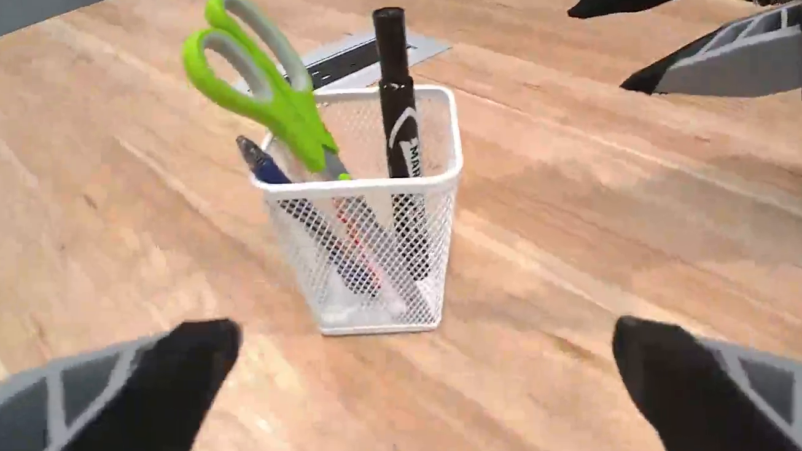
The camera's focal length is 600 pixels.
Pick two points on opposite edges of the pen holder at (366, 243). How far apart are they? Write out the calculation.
Actual span ≈ 13.6 cm
Opposite edges: (352, 89), (365, 333)
Span in the image = √((365 − 352)² + (333 − 89)²) = 244 px
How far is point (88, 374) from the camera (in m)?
0.08
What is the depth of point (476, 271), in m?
0.37
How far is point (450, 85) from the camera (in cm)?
59.6
